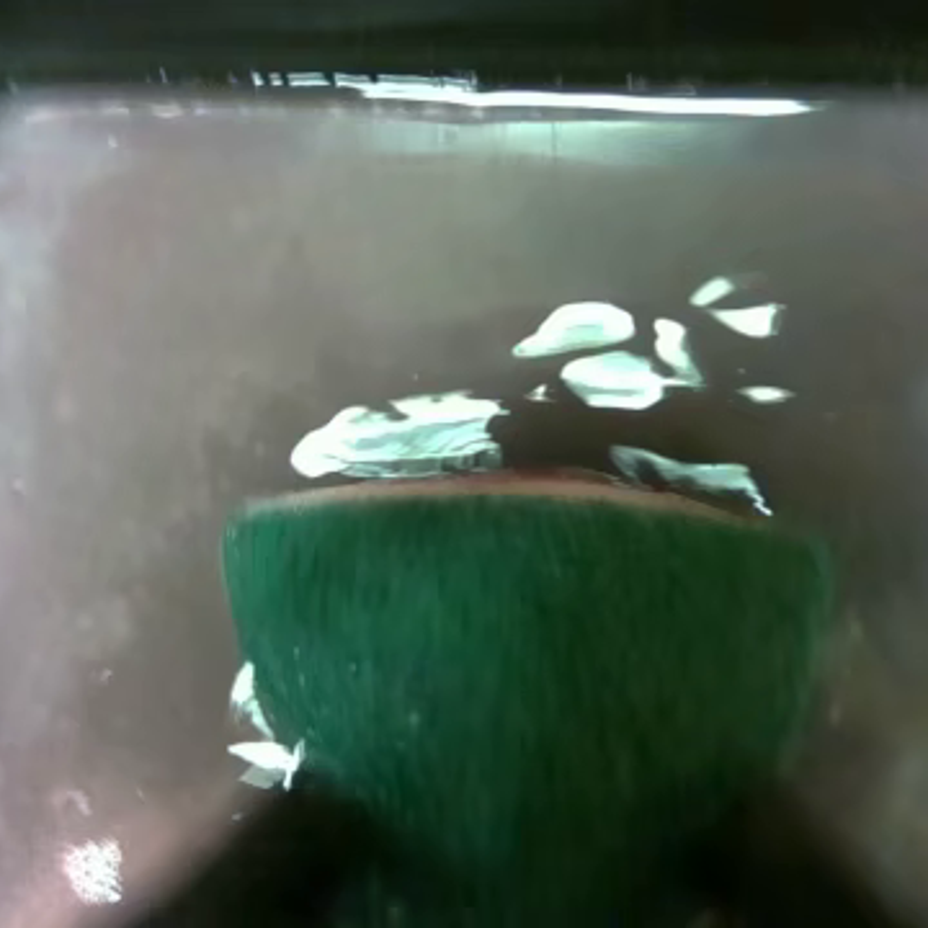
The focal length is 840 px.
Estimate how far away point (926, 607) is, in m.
0.097
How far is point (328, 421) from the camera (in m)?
0.103
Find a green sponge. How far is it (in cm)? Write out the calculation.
Pixel: (529, 656)
Edge pixels: (261, 708), (800, 708)
Apparent size = 800 - 261 = 539 px
True size ≈ 5.2 cm
Depth = focal length * true size / apparent size = 840 * 5.2 / 539 = 8.1 cm
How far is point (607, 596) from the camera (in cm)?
7.6
